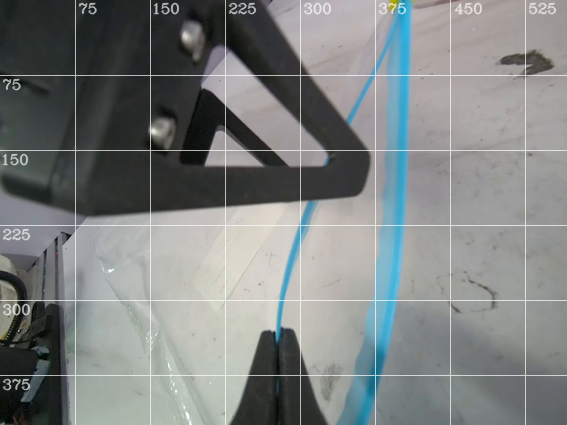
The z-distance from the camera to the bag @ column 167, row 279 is 25 centimetres.
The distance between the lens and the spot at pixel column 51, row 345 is 27 centimetres.
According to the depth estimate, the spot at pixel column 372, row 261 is 16 centimetres from the camera.
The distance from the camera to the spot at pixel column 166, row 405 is 18 centimetres.
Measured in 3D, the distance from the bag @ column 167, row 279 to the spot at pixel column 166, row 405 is 10 centimetres.
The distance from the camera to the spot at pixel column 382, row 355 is 13 centimetres.
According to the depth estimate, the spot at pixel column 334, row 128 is 7 centimetres from the camera.
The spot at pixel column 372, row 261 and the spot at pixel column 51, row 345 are 36 centimetres apart.
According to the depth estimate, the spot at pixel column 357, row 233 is 17 centimetres from the camera.
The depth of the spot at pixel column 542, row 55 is 17 centimetres.
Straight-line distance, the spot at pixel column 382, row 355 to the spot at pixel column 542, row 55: 22 centimetres.
